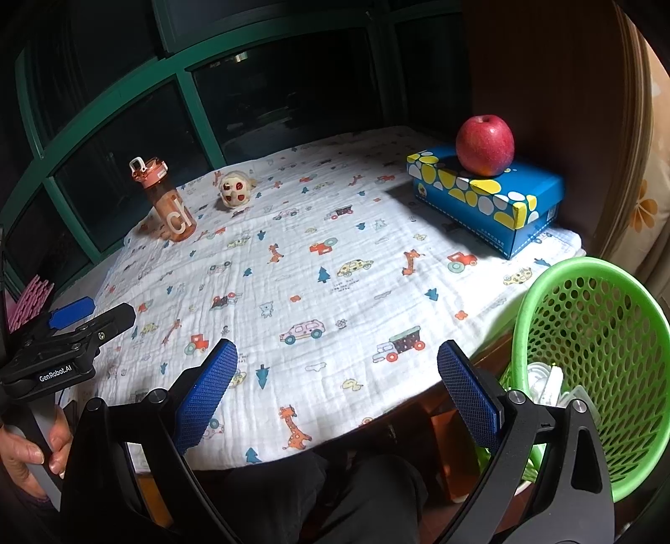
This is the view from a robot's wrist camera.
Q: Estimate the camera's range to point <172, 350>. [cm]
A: 31.5 centimetres
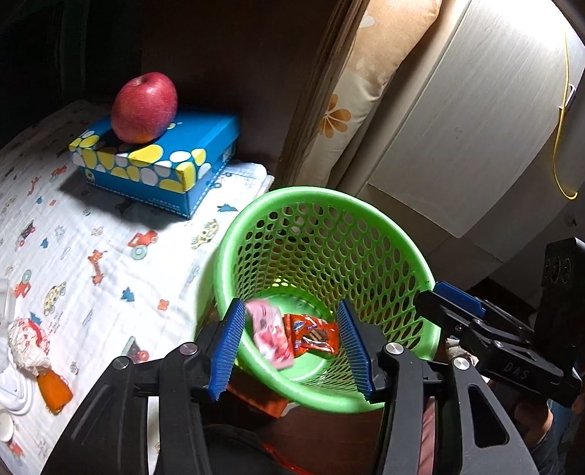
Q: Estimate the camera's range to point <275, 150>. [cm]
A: 36.1 centimetres
